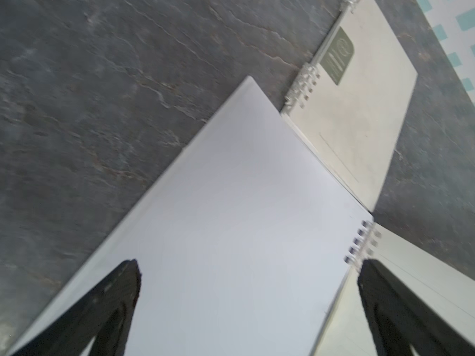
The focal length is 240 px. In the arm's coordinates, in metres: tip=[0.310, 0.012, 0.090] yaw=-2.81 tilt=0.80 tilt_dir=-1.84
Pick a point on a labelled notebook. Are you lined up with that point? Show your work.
Labelled notebook: pixel (349, 95)
Where the gripper would land, going straight down: (187, 238)
Error right in the image ≈ 0.174 m
Error up in the image ≈ 0.124 m
Image right, in the arm's axes = (cos(yaw), sin(yaw)) = (cos(-2.81), sin(-2.81)) = (-0.946, -0.326)
Image up, in the arm's axes = (-sin(yaw), cos(yaw)) = (0.326, -0.946)
Move = error right * image right + error up * image up = 0.174 * (-0.946, -0.326) + 0.124 * (0.326, -0.946) = (-0.124, -0.174) m
Target = tip + move = (0.310, 0.012) + (-0.124, -0.174) = (0.186, -0.162) m
Distance to move = sqrt((-0.124)^2 + (-0.174)^2) = 0.214 m
Lined up (within 0.02 m)? 0.214 >= 0.02, so no
